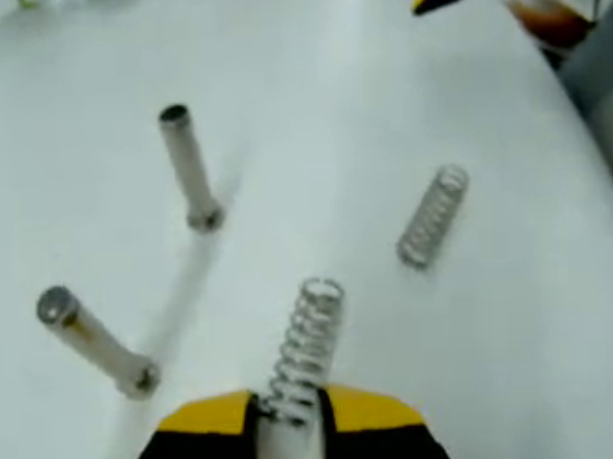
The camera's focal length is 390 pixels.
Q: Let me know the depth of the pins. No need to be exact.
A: 4 in.
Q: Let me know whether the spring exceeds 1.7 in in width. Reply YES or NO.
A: NO.
